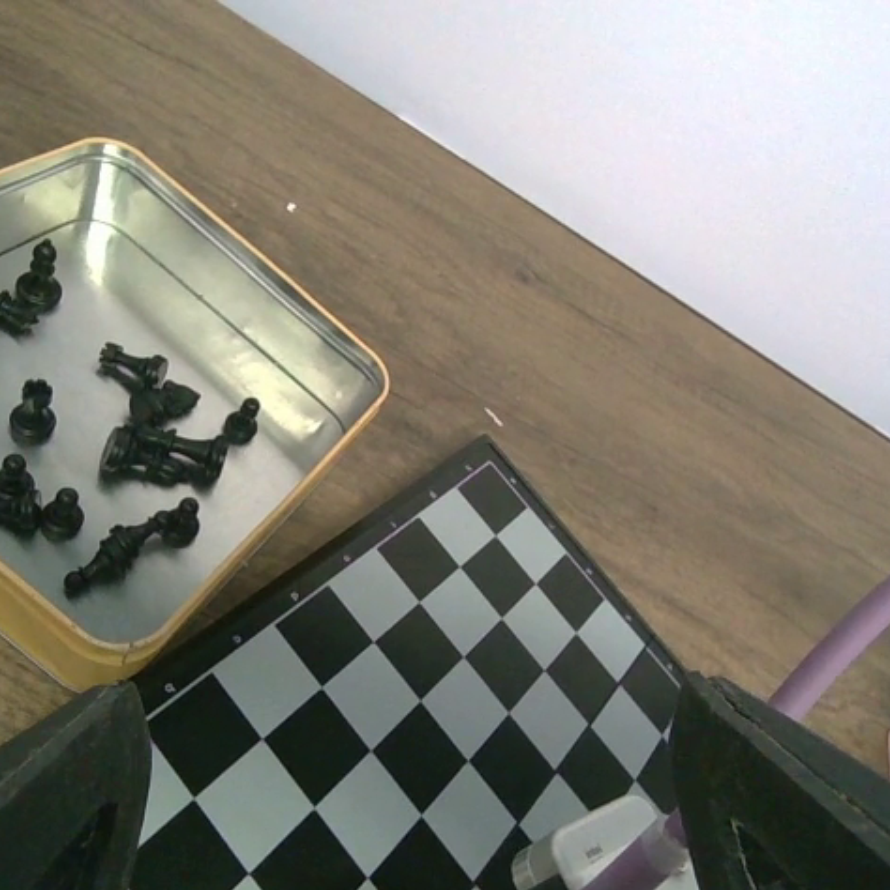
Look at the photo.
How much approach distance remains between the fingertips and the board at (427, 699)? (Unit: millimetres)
169

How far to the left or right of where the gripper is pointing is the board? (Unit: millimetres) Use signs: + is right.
8

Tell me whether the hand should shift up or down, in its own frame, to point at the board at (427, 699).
down

